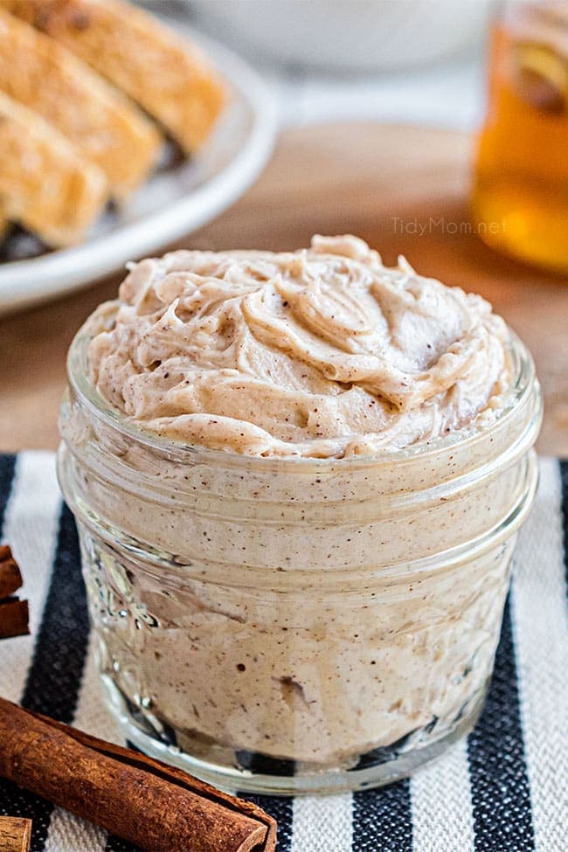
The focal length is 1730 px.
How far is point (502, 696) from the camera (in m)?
0.291
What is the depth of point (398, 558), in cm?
25.0
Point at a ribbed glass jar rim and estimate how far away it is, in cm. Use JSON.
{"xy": [382, 459], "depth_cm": 24.0}
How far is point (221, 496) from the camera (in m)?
0.243
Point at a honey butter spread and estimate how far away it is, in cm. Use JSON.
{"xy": [299, 351], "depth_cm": 25.2}
